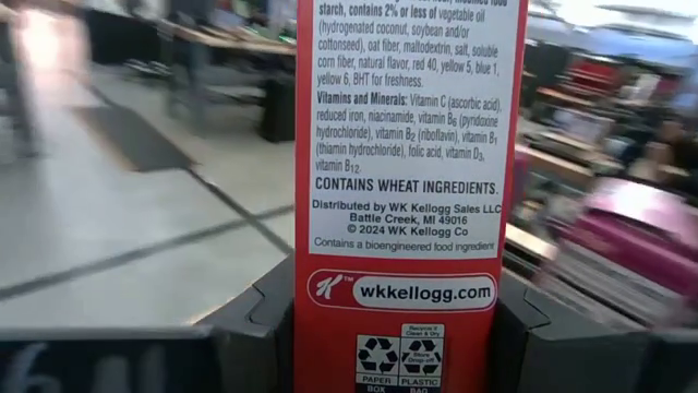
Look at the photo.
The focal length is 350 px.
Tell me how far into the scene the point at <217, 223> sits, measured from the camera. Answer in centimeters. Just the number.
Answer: 204.3
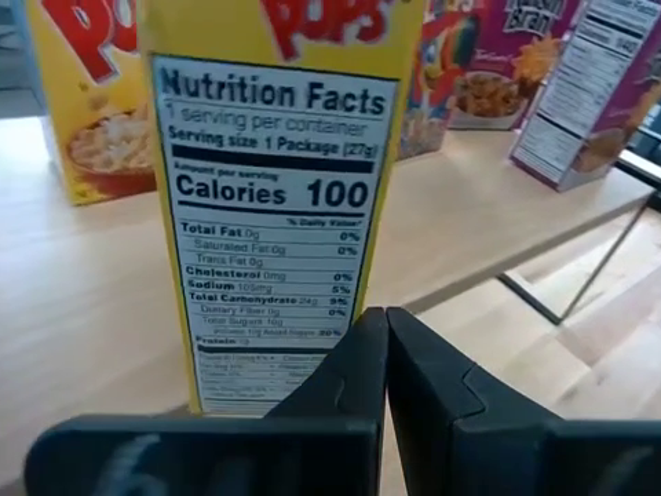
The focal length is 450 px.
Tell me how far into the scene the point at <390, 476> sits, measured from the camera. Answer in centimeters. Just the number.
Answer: 27.4
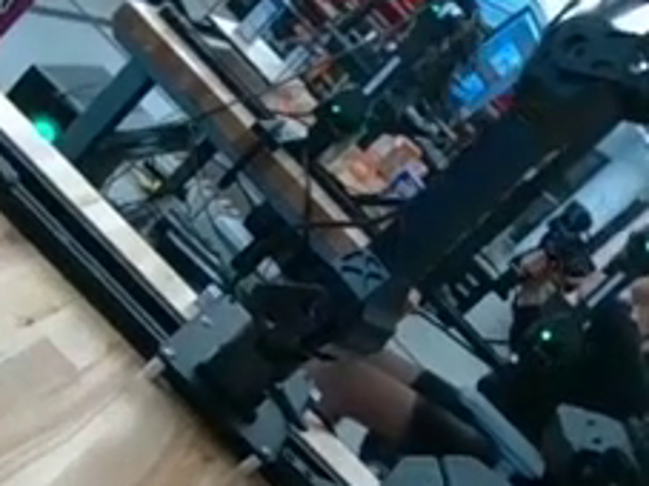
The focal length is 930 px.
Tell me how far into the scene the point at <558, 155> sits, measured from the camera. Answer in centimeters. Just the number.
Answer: 67.4
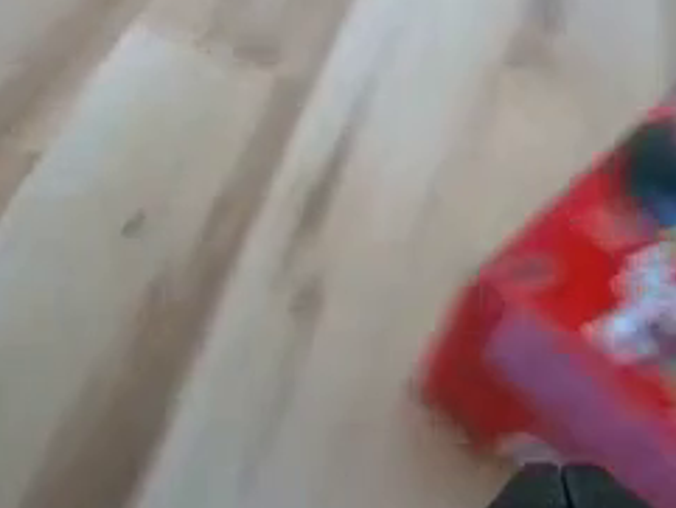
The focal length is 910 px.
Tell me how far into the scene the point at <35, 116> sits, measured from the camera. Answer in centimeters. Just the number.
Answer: 20.6
